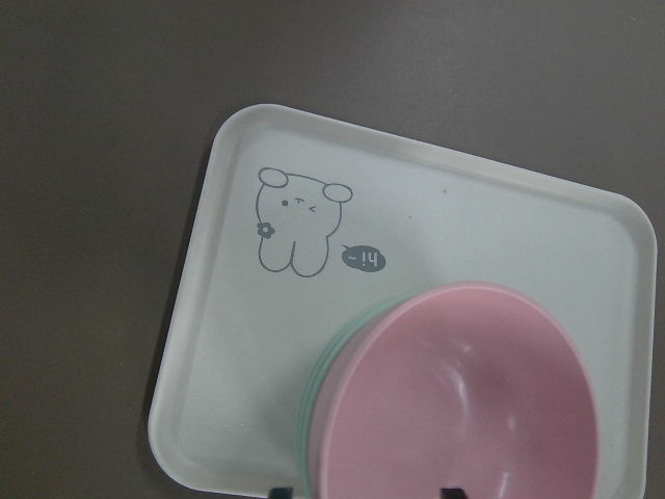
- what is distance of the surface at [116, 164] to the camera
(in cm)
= 28.0
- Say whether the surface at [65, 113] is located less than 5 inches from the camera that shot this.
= No.
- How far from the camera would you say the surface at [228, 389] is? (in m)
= 0.272
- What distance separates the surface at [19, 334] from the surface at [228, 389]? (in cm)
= 11.4
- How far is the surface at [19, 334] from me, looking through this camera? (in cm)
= 25.6
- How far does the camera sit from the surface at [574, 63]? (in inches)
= 14.1
